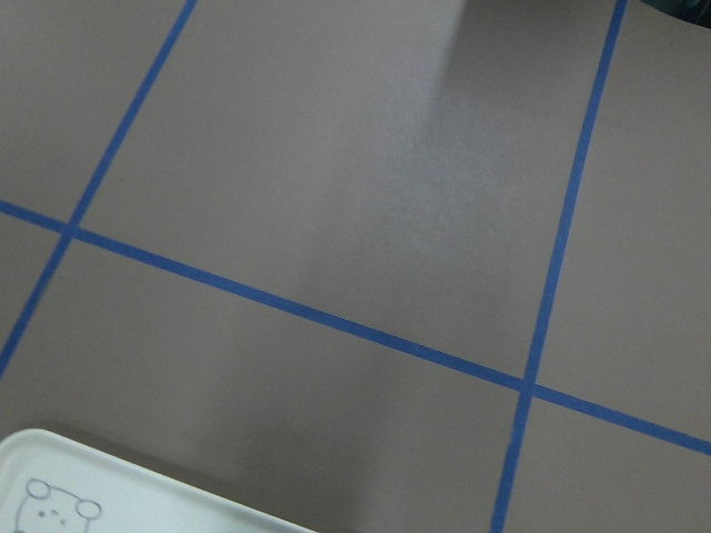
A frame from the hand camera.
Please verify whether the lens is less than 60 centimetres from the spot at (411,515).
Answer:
Yes
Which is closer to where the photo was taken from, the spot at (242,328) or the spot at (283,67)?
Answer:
The spot at (242,328)
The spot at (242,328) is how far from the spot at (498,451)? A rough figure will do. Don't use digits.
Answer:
Twenty-three centimetres
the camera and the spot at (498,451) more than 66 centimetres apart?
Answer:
No
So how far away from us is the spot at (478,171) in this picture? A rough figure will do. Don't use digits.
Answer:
Forty-seven centimetres
